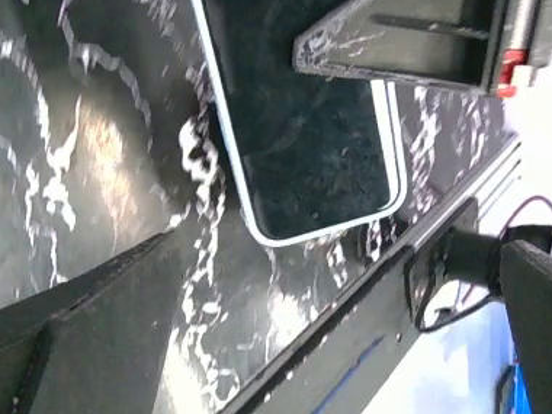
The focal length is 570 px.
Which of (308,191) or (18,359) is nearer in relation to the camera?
(18,359)

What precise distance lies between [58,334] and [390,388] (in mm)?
580

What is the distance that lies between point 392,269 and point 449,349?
0.23 m

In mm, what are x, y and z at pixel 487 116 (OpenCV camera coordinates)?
(289, -123, 740)

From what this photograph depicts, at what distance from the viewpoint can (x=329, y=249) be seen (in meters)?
0.49

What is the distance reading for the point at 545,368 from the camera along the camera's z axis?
0.11 meters

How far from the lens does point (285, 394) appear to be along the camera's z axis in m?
0.47

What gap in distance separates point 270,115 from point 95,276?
13.9 cm

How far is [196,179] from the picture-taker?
0.36 m

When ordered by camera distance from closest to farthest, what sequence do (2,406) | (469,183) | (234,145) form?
(2,406), (234,145), (469,183)

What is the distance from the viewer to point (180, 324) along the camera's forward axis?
374 mm

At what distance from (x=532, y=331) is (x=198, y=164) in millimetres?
272

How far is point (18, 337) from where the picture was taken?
0.08 m

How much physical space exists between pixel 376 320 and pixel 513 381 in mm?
584

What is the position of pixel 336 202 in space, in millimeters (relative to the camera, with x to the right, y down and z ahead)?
(28, -2, 254)

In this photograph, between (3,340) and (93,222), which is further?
(93,222)

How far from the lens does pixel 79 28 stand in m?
0.29

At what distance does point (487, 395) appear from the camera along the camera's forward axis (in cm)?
90.6

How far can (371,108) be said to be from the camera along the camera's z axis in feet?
0.80

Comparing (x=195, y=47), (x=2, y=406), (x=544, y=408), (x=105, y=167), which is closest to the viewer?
(x=2, y=406)

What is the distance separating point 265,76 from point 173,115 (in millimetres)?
123

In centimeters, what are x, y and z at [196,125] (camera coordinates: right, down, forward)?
(-4.8, -5.1, 35.7)

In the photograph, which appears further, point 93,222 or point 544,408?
point 93,222
